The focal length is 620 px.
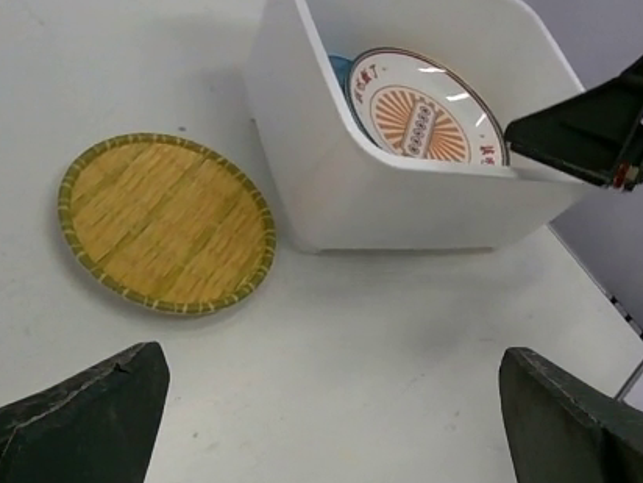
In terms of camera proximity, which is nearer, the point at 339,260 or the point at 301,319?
the point at 301,319

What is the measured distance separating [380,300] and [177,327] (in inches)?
7.99

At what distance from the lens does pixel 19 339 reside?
42.9 cm

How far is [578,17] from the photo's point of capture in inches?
29.75

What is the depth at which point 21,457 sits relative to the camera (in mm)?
88

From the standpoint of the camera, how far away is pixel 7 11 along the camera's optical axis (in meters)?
0.592

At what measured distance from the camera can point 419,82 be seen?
693 millimetres

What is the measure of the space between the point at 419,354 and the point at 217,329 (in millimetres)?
197

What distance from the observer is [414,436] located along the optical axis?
52.3 cm

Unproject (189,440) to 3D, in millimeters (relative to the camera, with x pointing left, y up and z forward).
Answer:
(96, -144, 439)

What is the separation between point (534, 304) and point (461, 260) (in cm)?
10.5

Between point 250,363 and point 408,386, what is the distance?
0.496ft

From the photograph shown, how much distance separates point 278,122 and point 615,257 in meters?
0.520

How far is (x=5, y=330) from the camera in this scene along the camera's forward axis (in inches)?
16.88

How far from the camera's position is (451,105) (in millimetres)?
697

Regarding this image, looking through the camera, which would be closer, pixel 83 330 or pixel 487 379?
pixel 83 330

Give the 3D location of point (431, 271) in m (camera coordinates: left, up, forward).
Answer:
(-0.118, -0.032, 0.650)

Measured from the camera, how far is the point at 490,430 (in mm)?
564

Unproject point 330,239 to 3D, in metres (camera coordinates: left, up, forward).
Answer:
(-0.008, 0.001, 0.557)

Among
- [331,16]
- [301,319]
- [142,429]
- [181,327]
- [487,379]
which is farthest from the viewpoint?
[331,16]

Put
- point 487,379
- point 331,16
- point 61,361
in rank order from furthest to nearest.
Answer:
point 331,16 > point 487,379 > point 61,361

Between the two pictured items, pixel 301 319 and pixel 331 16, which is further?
pixel 331 16

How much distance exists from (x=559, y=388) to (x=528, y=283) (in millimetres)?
635
